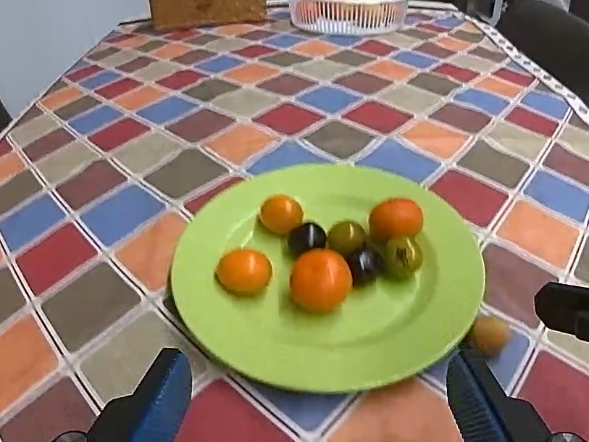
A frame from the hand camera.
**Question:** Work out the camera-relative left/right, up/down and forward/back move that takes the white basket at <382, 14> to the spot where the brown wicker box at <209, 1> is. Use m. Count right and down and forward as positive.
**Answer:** -0.36, -0.06, +0.04

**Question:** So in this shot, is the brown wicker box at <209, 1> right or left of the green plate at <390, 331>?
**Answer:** left

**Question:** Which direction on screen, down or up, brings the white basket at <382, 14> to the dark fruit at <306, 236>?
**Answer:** down

